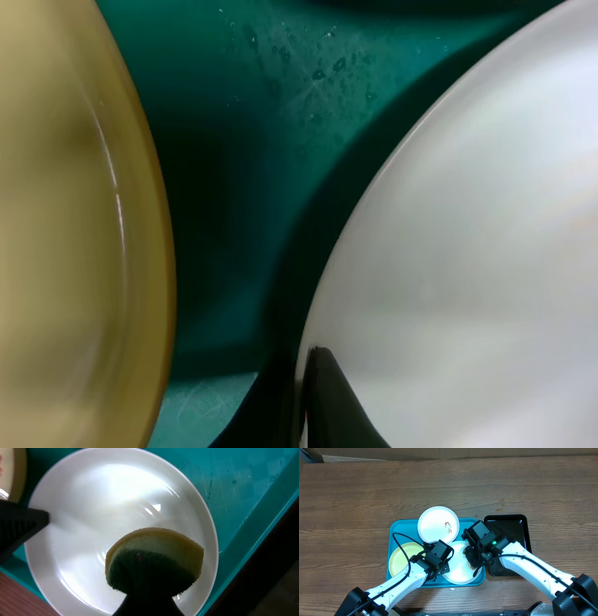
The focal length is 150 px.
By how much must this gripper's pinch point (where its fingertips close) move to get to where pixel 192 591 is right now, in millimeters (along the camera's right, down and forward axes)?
(40, 20, 42)

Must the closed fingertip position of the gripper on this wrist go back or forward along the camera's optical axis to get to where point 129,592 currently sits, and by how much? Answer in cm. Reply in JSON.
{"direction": "back", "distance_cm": 2.5}

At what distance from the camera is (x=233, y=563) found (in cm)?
12.7

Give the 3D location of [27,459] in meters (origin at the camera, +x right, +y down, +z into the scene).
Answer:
(-0.130, -0.078, 0.162)

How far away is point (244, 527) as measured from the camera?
0.431 feet

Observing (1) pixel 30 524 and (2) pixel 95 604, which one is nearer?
(1) pixel 30 524

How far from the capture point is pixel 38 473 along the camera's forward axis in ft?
0.538

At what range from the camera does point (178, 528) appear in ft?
0.466

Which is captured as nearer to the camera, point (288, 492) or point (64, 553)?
point (288, 492)

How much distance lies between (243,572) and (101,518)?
145 mm

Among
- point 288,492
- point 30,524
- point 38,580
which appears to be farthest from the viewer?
point 38,580

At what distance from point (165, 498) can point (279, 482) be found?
0.092 m

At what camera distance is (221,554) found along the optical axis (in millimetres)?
140

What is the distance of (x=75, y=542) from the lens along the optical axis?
0.165 m

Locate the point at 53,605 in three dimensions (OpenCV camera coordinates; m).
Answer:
(-0.103, 0.082, 0.164)

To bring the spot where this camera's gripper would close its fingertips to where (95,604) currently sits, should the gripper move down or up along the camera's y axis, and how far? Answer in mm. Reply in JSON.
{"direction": "down", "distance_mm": 47}

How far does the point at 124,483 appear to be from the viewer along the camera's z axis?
0.478 ft

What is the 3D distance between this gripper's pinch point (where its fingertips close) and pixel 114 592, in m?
0.085

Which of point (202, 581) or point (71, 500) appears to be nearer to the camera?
point (202, 581)

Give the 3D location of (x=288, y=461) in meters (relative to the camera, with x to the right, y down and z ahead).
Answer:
(0.112, -0.055, 0.120)

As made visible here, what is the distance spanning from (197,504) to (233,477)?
4.0 cm

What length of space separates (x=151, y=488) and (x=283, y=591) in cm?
15.1

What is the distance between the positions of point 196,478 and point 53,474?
0.428 ft

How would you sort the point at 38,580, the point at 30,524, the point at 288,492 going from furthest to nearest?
the point at 38,580 → the point at 30,524 → the point at 288,492

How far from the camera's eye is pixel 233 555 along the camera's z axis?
131mm

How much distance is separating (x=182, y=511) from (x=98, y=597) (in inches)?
5.13

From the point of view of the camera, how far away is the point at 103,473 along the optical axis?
0.484ft
